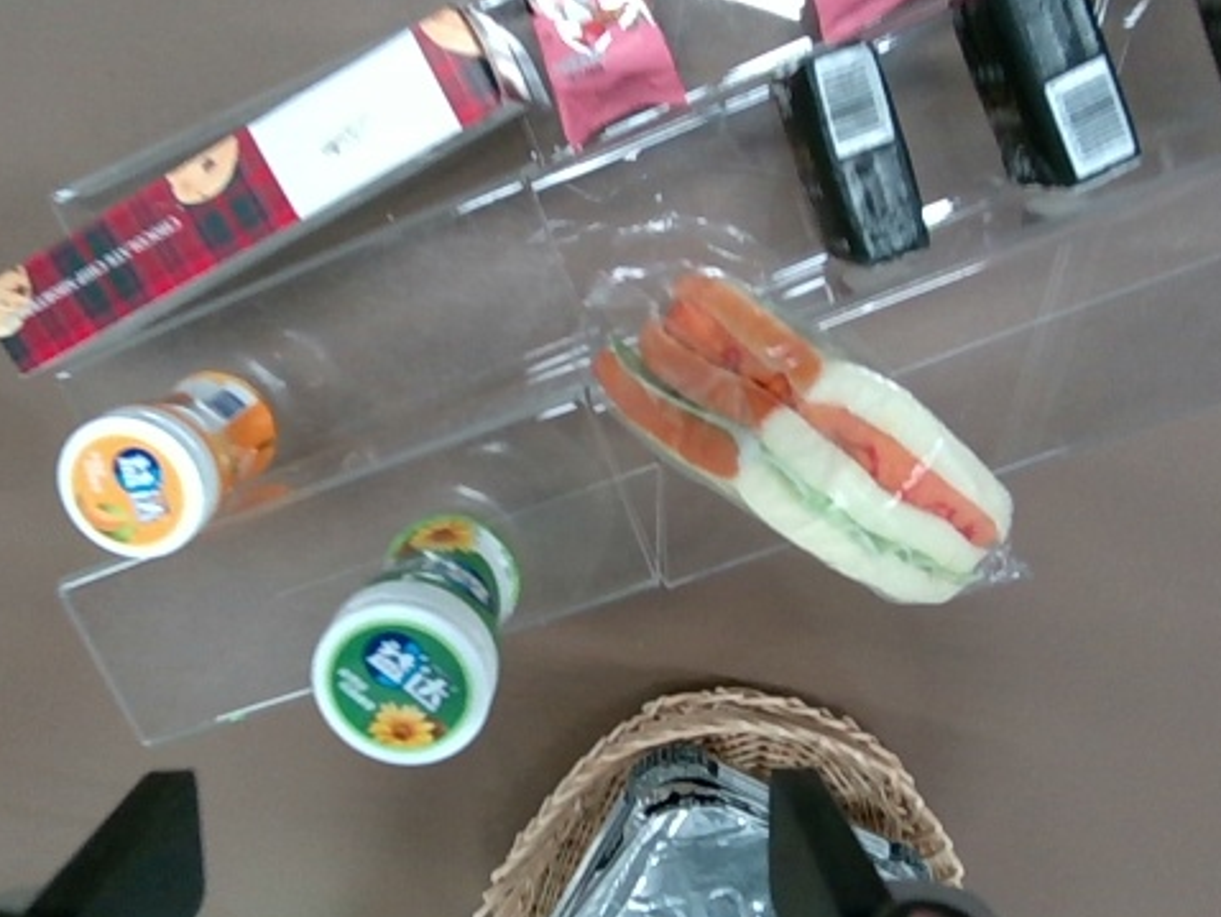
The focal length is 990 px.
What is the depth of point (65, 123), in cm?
49.3
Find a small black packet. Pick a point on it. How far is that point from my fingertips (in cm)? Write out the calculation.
Where the fingertips would meet: at (493, 779), depth ~ 15.5 cm
Small black packet: at (1030, 31), depth ~ 30.7 cm
Ahead = object depth - fingertip depth = 30.7 - 15.5 = 15.2 cm
Right of the fingertips ~ 15.9 cm
Down from the fingertips ~ -18.2 cm
Straight-line distance = sqrt(ahead**2 + right**2 + down**2) = sqrt(15.2**2 + 15.9**2 + (-18.2)**2) = 28.5 cm
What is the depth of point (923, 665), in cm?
52.3
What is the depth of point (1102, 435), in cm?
33.7
